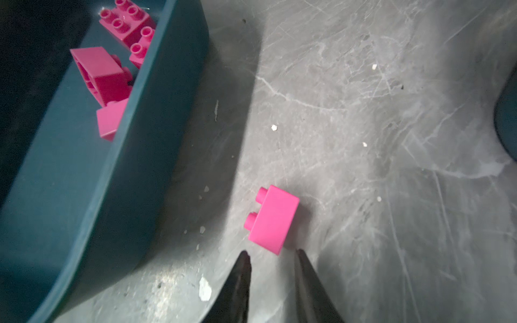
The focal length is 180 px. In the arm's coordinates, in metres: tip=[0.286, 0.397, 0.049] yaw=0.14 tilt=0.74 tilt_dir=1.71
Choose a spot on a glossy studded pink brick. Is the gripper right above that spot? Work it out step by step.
Glossy studded pink brick: pixel (268, 224)
Going straight down, the gripper lands at: (267, 257)
Error right in the picture ≈ 0.000 m
Error up in the picture ≈ 0.015 m
Picture right, in the arm's axes = (cos(yaw), sin(yaw)) = (cos(0.14), sin(0.14)) = (0.990, 0.140)
Picture up, in the arm's axes = (-sin(yaw), cos(yaw)) = (-0.140, 0.990)
Move = error right * picture right + error up * picture up = 0.000 * (0.990, 0.140) + 0.015 * (-0.140, 0.990) = (-0.002, 0.015) m
Target = tip + move = (0.286, 0.397) + (-0.002, 0.015) = (0.284, 0.412) m
Distance to move = sqrt((-0.002)^2 + 0.015^2) = 0.015 m
Lined up (within 0.02 m)? 0.015 < 0.02, so yes
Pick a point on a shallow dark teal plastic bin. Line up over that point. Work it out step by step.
Shallow dark teal plastic bin: pixel (85, 196)
Going straight down, the gripper lands at: (267, 257)
Error right in the picture ≈ -0.140 m
Error up in the picture ≈ 0.033 m
Picture right, in the arm's axes = (cos(yaw), sin(yaw)) = (cos(0.14), sin(0.14)) = (0.990, 0.140)
Picture up, in the arm's axes = (-sin(yaw), cos(yaw)) = (-0.140, 0.990)
Move = error right * picture right + error up * picture up = -0.140 * (0.990, 0.140) + 0.033 * (-0.140, 0.990) = (-0.143, 0.013) m
Target = tip + move = (0.286, 0.397) + (-0.143, 0.013) = (0.143, 0.410) m
Distance to move = sqrt((-0.143)^2 + 0.013^2) = 0.144 m
Lined up before the move (within 0.02 m)? 0.144 >= 0.02, so no
